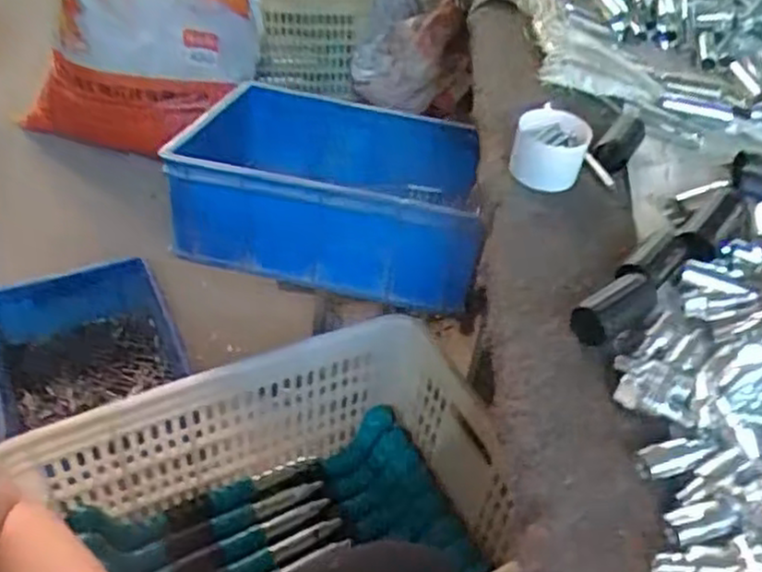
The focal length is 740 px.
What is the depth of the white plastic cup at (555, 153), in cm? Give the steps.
Opposite edges: (563, 110), (534, 190)
Physical span: about 8.0 cm
Apparent span = sqrt((563 - 534)^2 + (190 - 110)^2) = 85 px
Distance = focal length * physical span / apparent span = 740 * 8.0 / 85 = 69.6 cm
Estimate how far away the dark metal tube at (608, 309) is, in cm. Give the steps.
Opposite edges: (575, 336), (654, 284)
Physical span: about 7.0 cm
Apparent span = sqrt((654 - 575)^2 + (336 - 284)^2) = 95 px
Distance = focal length * physical span / apparent span = 740 * 7.0 / 95 = 54.5 cm
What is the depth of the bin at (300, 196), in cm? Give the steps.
Opposite edges: (161, 158), (482, 225)
Physical span: about 42.9 cm
Apparent span = sqrt((482 - 161)^2 + (225 - 158)^2) = 328 px
Distance = focal length * physical span / apparent span = 740 * 42.9 / 328 = 96.8 cm
